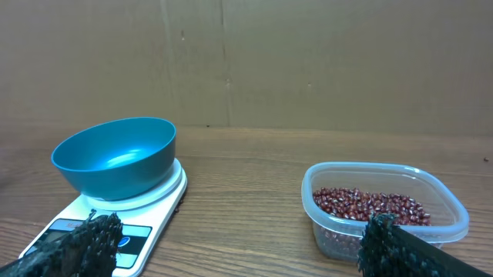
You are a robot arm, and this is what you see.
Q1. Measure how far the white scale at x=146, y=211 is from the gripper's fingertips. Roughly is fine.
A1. Approximately 29 centimetres

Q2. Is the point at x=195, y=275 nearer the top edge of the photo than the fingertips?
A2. No

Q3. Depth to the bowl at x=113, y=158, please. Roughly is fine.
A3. Approximately 43 centimetres

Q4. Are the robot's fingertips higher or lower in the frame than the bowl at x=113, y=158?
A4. Lower

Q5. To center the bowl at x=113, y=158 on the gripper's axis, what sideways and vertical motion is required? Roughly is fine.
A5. Left 23 centimetres, down 14 centimetres

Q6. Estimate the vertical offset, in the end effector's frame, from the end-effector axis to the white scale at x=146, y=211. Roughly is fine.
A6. Down 16 centimetres

